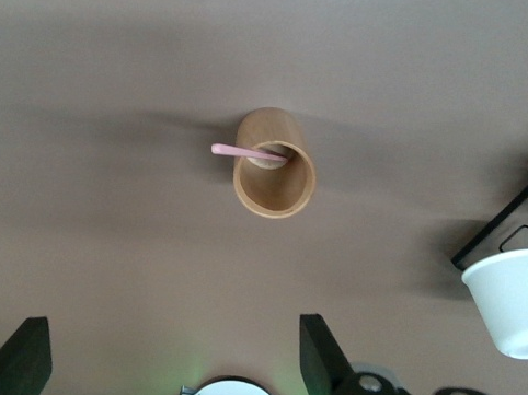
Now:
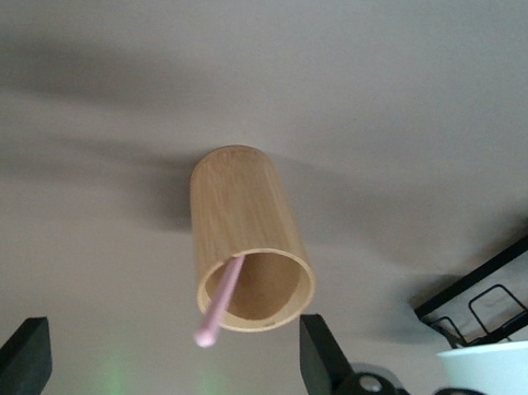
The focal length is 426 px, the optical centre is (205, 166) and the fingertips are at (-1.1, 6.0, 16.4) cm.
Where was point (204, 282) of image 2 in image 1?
[237, 177]
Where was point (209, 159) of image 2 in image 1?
[247, 117]
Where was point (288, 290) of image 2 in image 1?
[302, 188]
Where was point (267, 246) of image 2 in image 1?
[275, 141]
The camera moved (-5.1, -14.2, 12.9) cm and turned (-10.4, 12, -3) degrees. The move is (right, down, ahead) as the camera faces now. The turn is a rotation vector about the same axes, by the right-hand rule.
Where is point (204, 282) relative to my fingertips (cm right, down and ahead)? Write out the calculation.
Match in image 1: (237, 177)
Lens distortion: small
Corrected for the turn = (237, 177) rotated by (10.4, -12, 3) degrees = (148, 98)
Disparity in y = 98 - 282 = -184 px
Pixels from centre = 98 - 166 = -68 px
Depth = (focal length · move down - pixels from centre · move ahead) / disparity = (426 · (-14.2) - (-68) · 12.9) / (-184) = (-6049.2 - (-877.2)) / (-184) = -5172 / (-184) = 28.1 cm
Right of the camera = (x - centre x) · depth / focal length = (204 - 205) · 28.1 / 426 = -0.1 cm
Down from the camera = (y - centre y) · depth / focal length = (282 - 166) · 28.1 / 426 = 7.7 cm
From the fingertips = (right, down, depth) - fingertips = (-0.1, 7.7, 28.1) - (-1.1, 6.0, 16.4) = (1.0, 1.7, 11.7) cm
Between the fingers? no
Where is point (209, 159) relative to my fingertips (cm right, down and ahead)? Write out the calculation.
Match in image 1: (247, 117)
Lens distortion: small
Corrected for the turn = (247, 117) rotated by (10.4, -12, 3) degrees = (162, 36)
Disparity in y = 36 - 159 = -123 px
Pixels from centre = 36 - 166 = -130 px
Depth = (focal length · move down - pixels from centre · move ahead) / disparity = (426 · (-14.2) - (-130) · 12.9) / (-123) = (-6049.2 - (-1677)) / (-123) = -4372.2 / (-123) = 35.5 cm
Right of the camera = (x - centre x) · depth / focal length = (209 - 205) · 35.5 / 426 = 0.3 cm
Down from the camera = (y - centre y) · depth / focal length = (159 - 166) · 35.5 / 426 = -0.6 cm
From the fingertips = (right, down, depth) - fingertips = (0.3, -0.6, 35.5) - (-1.1, 6.0, 16.4) = (1.4, -6.6, 19.1) cm
Between the fingers? no
